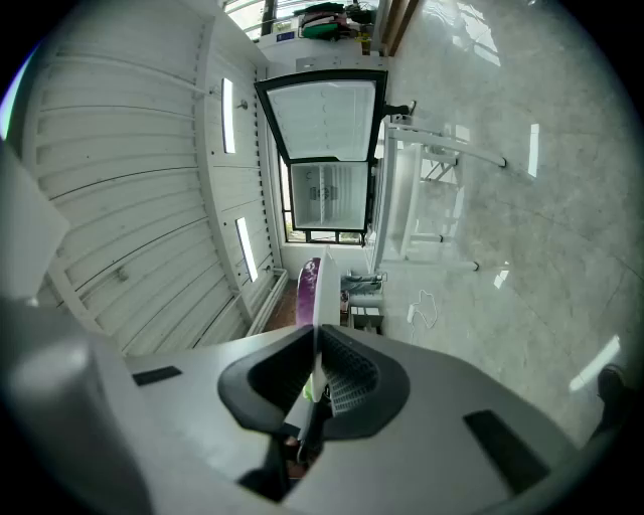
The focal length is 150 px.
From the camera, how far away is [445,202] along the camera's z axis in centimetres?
116.3

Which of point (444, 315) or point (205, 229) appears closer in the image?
point (444, 315)

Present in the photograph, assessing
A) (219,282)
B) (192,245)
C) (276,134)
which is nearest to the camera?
(276,134)

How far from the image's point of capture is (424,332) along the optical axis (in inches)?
54.07

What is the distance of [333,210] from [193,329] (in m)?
2.45

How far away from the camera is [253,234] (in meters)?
3.28

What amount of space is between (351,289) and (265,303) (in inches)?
80.87

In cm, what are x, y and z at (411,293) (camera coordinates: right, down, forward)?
(118.9, 51.4, 181.2)

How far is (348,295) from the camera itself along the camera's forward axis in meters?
3.29

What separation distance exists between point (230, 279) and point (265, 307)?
47.28 inches

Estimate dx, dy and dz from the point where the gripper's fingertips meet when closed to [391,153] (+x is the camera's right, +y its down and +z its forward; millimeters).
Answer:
(332, -519, 481)

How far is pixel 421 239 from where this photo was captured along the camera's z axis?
1.29 meters

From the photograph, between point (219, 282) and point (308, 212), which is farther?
point (219, 282)

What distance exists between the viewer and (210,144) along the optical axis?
1698mm

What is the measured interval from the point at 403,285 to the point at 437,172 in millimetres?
1565

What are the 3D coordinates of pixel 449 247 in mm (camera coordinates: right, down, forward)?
(1148, -59, 1128)

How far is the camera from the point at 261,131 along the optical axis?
2.80 metres

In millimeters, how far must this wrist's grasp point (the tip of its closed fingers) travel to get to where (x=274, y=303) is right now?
3951

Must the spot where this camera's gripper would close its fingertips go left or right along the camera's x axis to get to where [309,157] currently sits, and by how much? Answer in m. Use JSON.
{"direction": "left", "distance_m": 0.052}

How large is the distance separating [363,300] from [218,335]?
9.477 feet

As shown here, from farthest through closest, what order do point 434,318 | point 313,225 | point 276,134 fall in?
point 434,318 > point 313,225 > point 276,134

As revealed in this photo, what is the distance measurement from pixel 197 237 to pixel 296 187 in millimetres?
1873

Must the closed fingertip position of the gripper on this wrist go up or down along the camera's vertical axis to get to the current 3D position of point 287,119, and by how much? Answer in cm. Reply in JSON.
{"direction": "up", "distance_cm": 61.2}

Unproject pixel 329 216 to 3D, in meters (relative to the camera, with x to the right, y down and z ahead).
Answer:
(0.061, -0.277, 1.093)

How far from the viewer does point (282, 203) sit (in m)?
4.04

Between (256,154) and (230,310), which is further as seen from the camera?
(256,154)

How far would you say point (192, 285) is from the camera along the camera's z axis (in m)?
1.74
